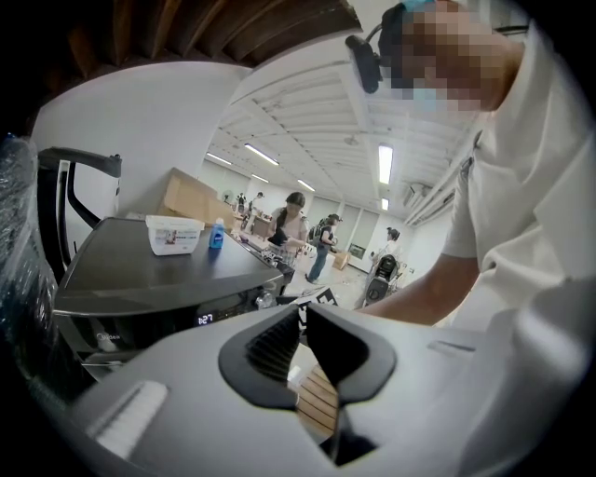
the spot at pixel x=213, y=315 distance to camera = 261 millimetres
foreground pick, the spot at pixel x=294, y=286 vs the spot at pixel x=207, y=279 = the spot at pixel x=207, y=279
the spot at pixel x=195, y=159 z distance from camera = 1188 millimetres
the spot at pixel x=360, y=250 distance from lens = 4496 millimetres
